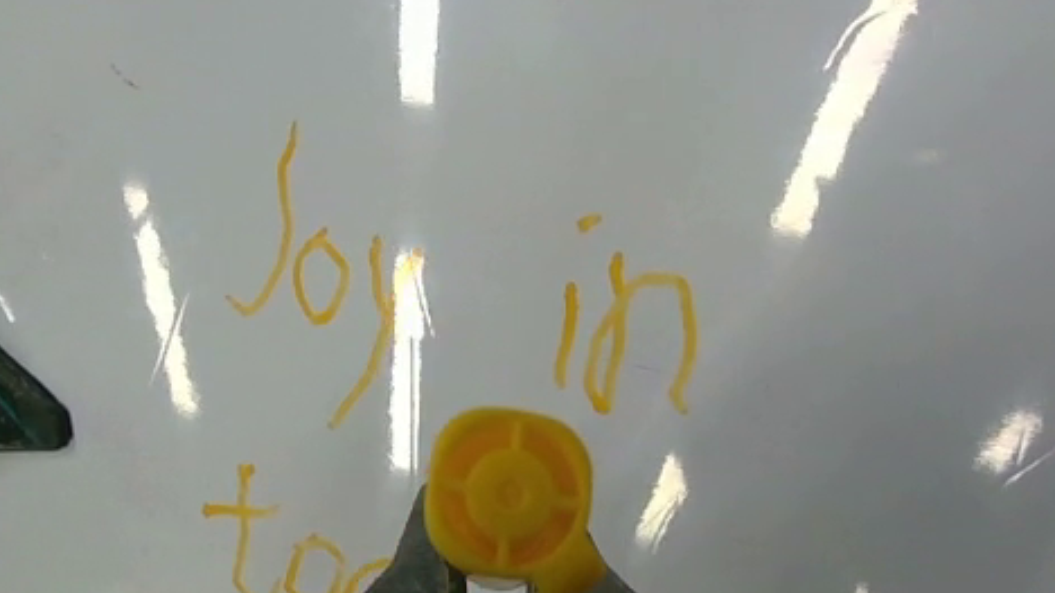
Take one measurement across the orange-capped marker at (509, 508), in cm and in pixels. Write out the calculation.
True size ≈ 1.4 cm
Endpoints: (429, 517), (591, 499)
Apparent size = sqrt((591 - 429)^2 + (517 - 499)^2) = 163 px
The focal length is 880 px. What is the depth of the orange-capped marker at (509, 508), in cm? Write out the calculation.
Depth = focal length * true size / apparent size = 880 * 1.4 / 163 = 7.6 cm
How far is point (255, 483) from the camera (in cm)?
25.0
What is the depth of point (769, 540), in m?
0.198
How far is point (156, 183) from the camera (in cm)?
24.3
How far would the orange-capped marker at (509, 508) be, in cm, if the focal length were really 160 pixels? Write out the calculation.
Depth = focal length * true size / apparent size = 160 * 1.4 / 163 = 1.4 cm
